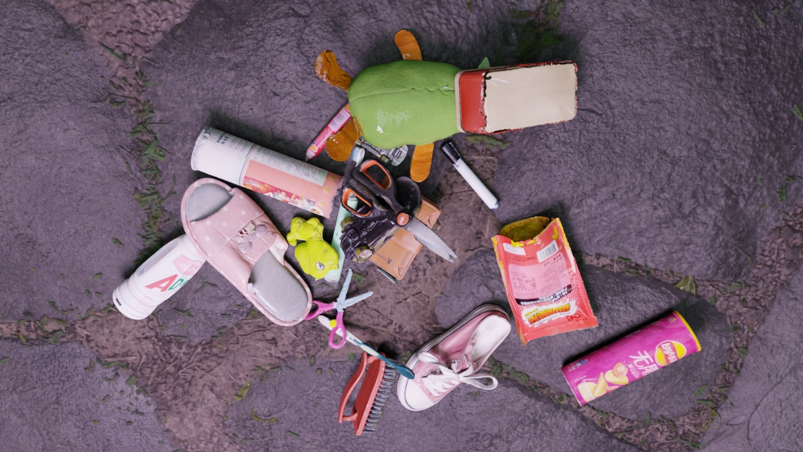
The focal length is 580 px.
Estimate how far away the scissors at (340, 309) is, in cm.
94.8
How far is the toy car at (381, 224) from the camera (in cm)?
85.6
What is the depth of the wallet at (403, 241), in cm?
89.4
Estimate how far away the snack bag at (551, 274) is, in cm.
91.7
